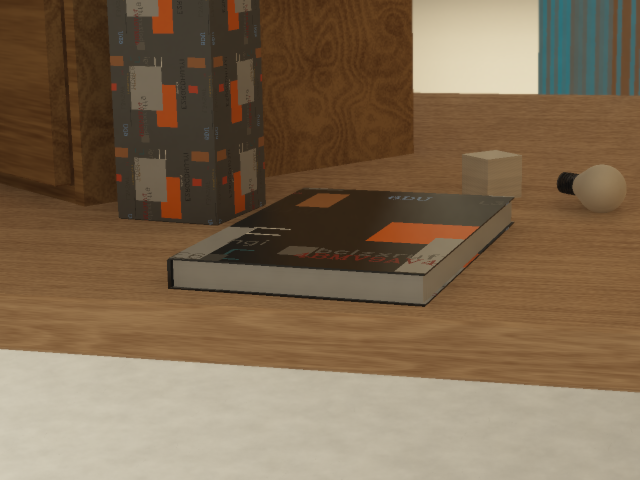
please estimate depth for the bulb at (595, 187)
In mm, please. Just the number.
905
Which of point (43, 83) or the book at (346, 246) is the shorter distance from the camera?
book at (346, 246)
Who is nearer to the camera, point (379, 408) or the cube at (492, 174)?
cube at (492, 174)
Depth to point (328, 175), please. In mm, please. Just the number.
1073
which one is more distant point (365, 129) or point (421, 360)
point (365, 129)
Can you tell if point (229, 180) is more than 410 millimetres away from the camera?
Yes
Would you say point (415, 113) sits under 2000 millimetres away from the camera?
Yes
